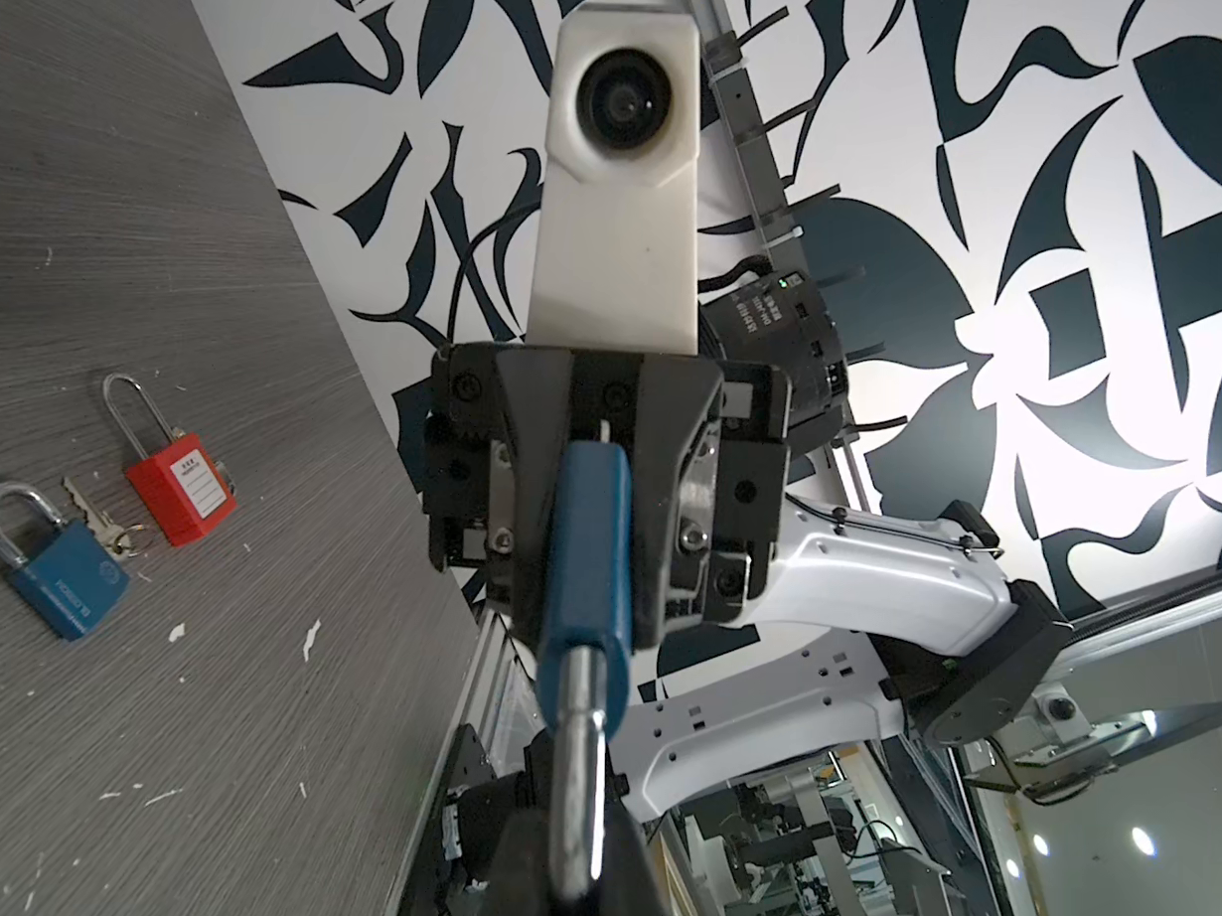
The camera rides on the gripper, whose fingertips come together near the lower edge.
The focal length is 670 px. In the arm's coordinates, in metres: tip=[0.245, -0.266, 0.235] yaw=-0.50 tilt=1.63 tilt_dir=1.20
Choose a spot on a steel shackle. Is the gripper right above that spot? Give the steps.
Steel shackle: at (1, 492)
Spot straight below the gripper: left of the image
Error right in the image ≈ -0.083 m, after correcting for the viewing angle (in raw pixels, the point is right of the landing spot)
Error up in the image ≈ 0.178 m
Image right, in the arm's axes = (cos(yaw), sin(yaw)) = (cos(-0.50), sin(-0.50)) = (0.878, -0.479)
Image up, in the arm's axes = (-sin(yaw), cos(yaw)) = (0.479, 0.878)
Move = error right × image right + error up × image up = -0.083 × (0.878, -0.479) + 0.178 × (0.479, 0.878) = (0.012, 0.196) m
Target = tip + move = (0.245, -0.266) + (0.012, 0.196) = (0.257, -0.070) m
Distance to move = √(0.012² + 0.196²) = 0.196 m
Lined up (within 0.02 m)? 0.196 ≥ 0.02, so no
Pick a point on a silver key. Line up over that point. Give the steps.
Silver key: at (107, 530)
Spot straight below the gripper: left of the image
Error right in the image ≈ -0.050 m, after correcting for the viewing angle (in raw pixels, the point is right of the landing spot)
Error up in the image ≈ 0.221 m
Image right, in the arm's axes = (cos(yaw), sin(yaw)) = (cos(-0.50), sin(-0.50)) = (0.878, -0.479)
Image up, in the arm's axes = (-sin(yaw), cos(yaw)) = (0.479, 0.878)
Move = error right × image right + error up × image up = -0.050 × (0.878, -0.479) + 0.221 × (0.479, 0.878) = (0.062, 0.218) m
Target = tip + move = (0.245, -0.266) + (0.062, 0.218) = (0.307, -0.048) m
Distance to move = √(0.062² + 0.218²) = 0.227 m
Already lined up (within 0.02 m)? 0.227 ≥ 0.02, so no
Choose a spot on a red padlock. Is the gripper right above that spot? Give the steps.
Red padlock: at (180, 480)
Spot straight below the gripper: left of the image
Error right in the image ≈ -0.053 m, after correcting for the viewing angle (in raw pixels, the point is right of the landing spot)
Error up in the image ≈ 0.255 m
Image right, in the arm's axes = (cos(yaw), sin(yaw)) = (cos(-0.50), sin(-0.50)) = (0.878, -0.479)
Image up, in the arm's axes = (-sin(yaw), cos(yaw)) = (0.479, 0.878)
Move = error right × image right + error up × image up = -0.053 × (0.878, -0.479) + 0.255 × (0.479, 0.878) = (0.076, 0.249) m
Target = tip + move = (0.245, -0.266) + (0.076, 0.249) = (0.321, -0.017) m
Distance to move = √(0.076² + 0.249²) = 0.260 m
Lined up (within 0.02 m)? 0.260 ≥ 0.02, so no
